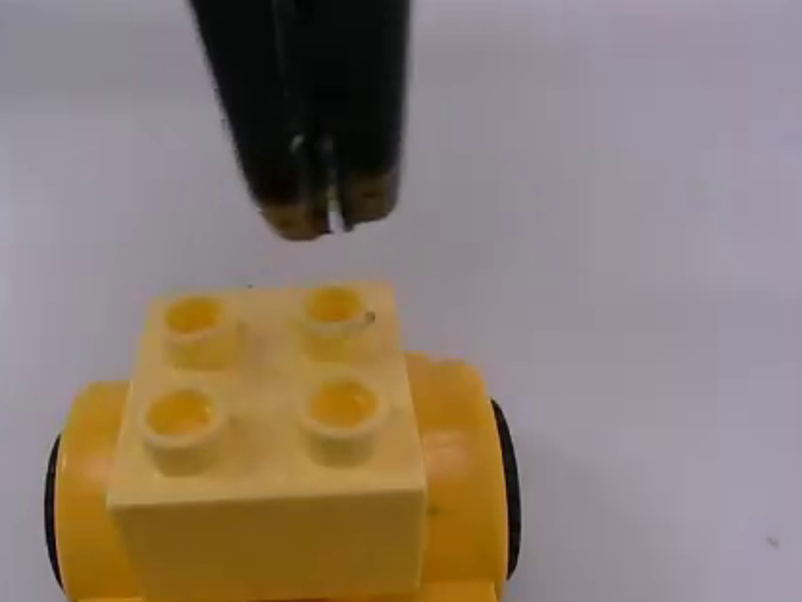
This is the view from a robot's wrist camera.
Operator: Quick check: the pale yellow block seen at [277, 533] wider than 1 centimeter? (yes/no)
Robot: Yes.
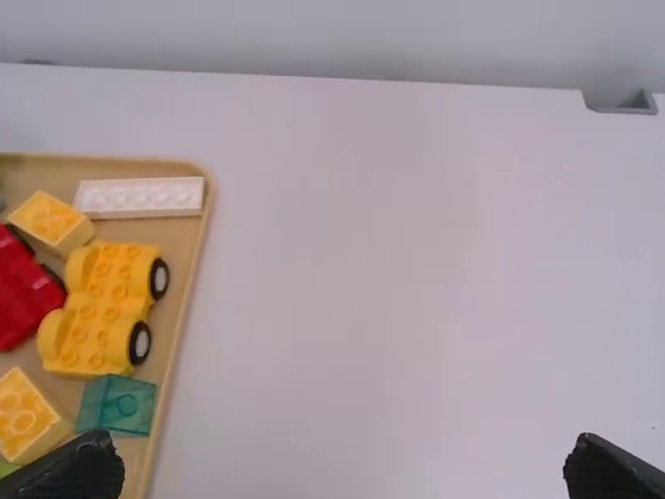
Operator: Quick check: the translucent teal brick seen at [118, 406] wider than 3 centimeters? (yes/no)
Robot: Yes.
